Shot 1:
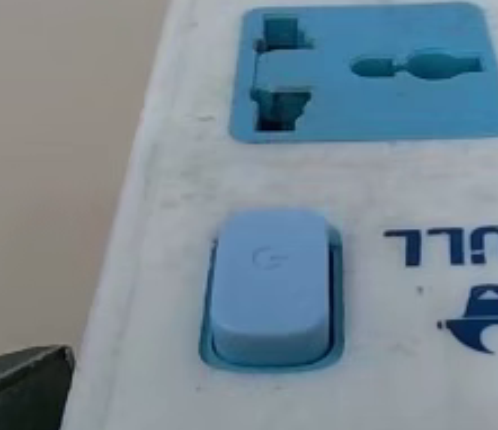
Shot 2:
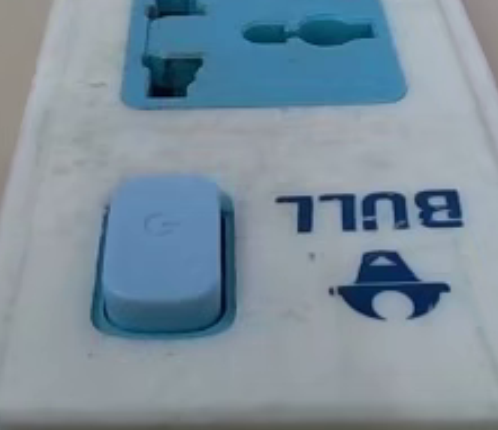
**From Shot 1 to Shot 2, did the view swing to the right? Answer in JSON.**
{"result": "yes"}

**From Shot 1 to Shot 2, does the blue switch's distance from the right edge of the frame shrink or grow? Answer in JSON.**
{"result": "grow"}

